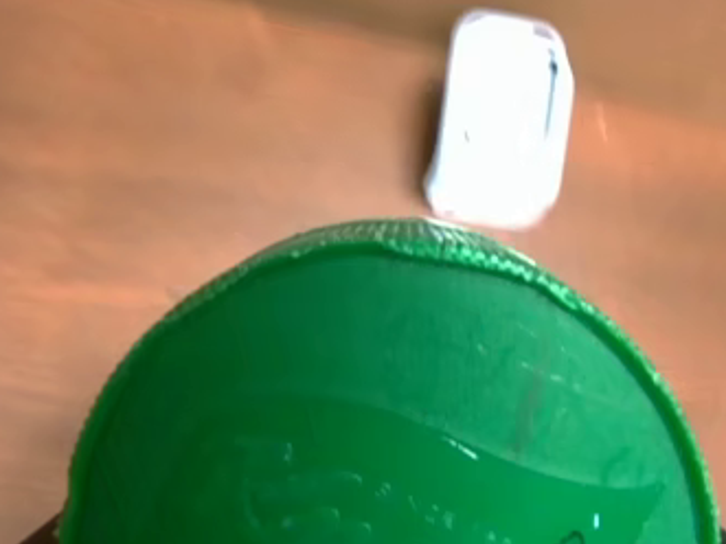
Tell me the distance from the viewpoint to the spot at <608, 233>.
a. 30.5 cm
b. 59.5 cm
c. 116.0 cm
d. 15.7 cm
b. 59.5 cm
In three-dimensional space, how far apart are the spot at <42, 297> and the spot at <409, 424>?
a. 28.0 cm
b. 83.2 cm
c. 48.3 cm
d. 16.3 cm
c. 48.3 cm
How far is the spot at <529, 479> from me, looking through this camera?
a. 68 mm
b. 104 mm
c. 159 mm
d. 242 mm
a. 68 mm
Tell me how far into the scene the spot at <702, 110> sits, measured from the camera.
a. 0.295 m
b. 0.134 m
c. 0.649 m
c. 0.649 m
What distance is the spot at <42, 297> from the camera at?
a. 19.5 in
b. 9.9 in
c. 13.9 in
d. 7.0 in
a. 19.5 in
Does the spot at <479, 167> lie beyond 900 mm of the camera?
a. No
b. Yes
a. No
